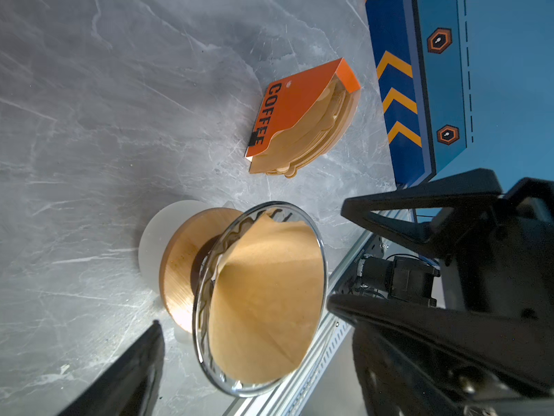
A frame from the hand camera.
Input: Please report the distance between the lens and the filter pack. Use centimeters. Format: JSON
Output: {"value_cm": 27.1}
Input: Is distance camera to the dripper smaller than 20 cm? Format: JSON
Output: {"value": true}
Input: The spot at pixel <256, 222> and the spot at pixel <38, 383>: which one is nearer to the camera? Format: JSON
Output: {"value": "spot at pixel <256, 222>"}
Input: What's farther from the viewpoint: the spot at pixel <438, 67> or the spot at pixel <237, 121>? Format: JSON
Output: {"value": "spot at pixel <438, 67>"}
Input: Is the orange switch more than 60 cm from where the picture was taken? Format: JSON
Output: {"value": null}
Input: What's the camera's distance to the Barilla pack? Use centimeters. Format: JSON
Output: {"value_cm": null}
